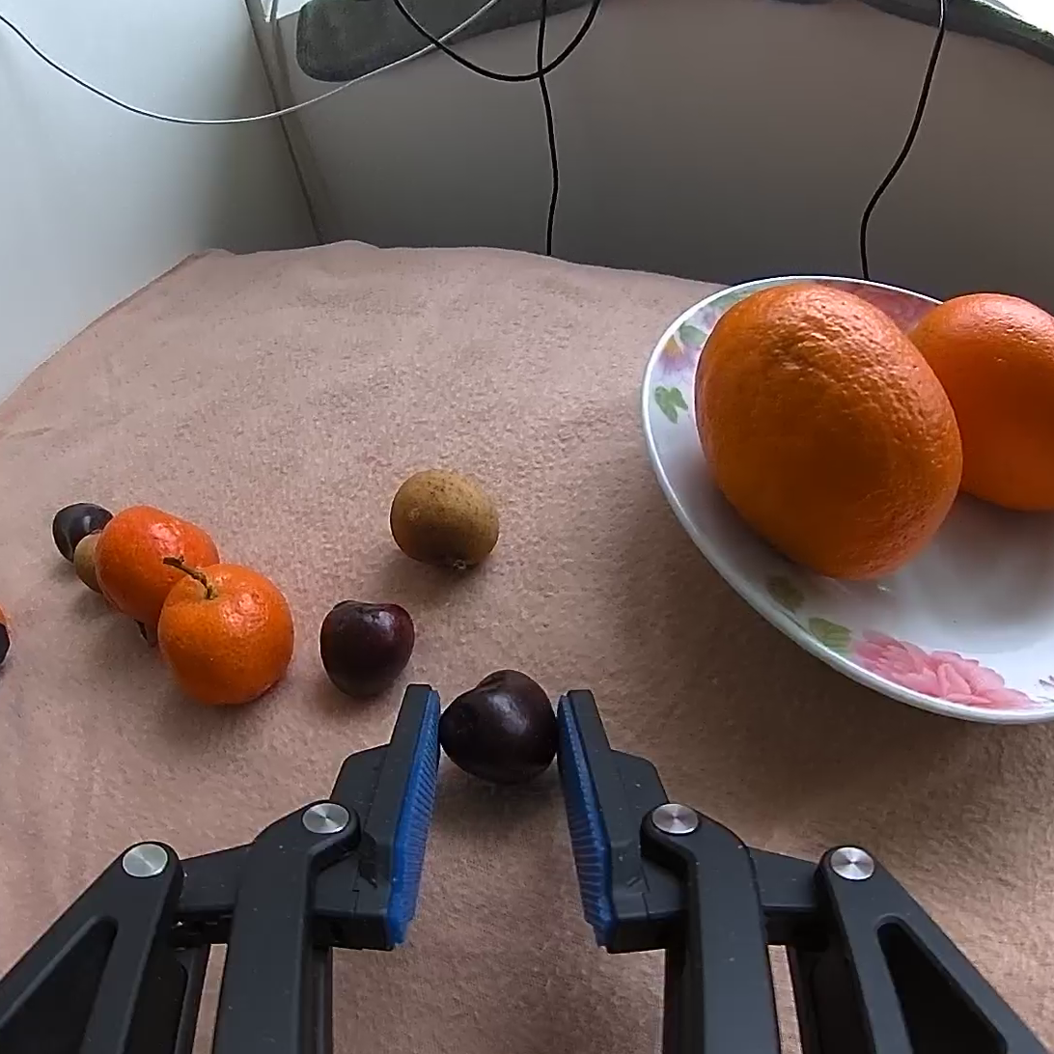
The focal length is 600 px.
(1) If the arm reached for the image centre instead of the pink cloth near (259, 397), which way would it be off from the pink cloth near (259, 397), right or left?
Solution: right
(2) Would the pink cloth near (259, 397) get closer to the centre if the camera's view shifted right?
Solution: no
